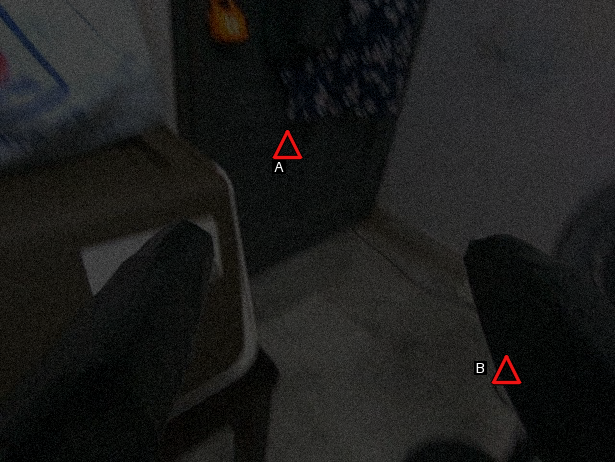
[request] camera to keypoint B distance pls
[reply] Keypoint B lies at roughly 8.3 cm from the camera.
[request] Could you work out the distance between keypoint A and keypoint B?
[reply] Keypoint B lies at a distance from keypoint A of about 99.7 cm.
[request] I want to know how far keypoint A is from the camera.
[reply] From the viewpoint of this photo, keypoint A is 104.3 cm away.
